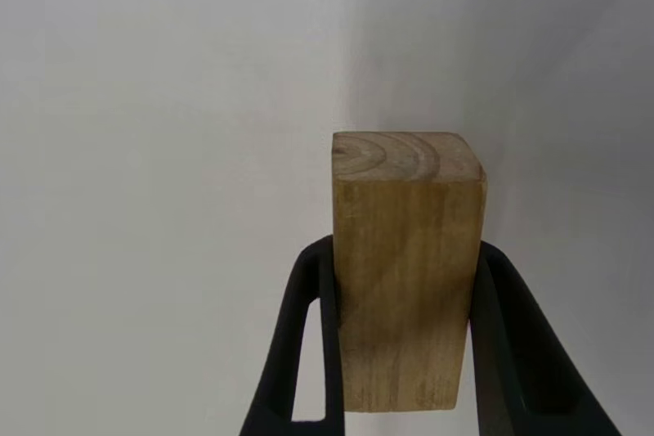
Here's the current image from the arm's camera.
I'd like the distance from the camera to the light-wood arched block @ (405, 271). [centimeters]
11 centimeters
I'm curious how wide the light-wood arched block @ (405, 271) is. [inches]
1 inch
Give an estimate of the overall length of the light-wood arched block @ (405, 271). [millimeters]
65 millimeters
